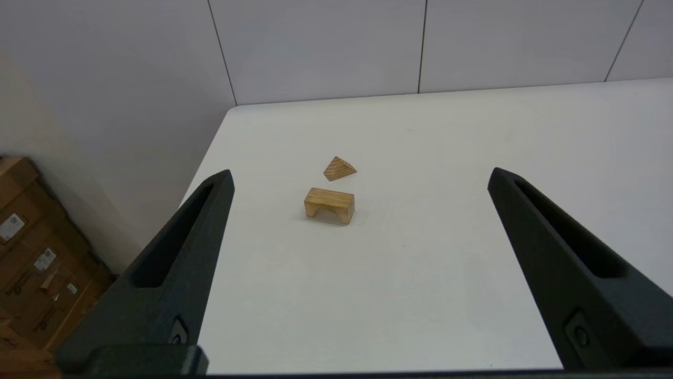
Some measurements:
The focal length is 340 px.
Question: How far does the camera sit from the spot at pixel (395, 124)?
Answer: Somewhere near 25.1in.

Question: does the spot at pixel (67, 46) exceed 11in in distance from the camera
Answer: Yep.

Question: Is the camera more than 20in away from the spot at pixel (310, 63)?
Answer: Yep.

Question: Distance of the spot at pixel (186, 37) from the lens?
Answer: I'd estimate 25.5in.

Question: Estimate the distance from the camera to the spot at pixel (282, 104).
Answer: Depth: 28.5in.

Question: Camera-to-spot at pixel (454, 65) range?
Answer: The camera is 27.4in from the spot at pixel (454, 65).

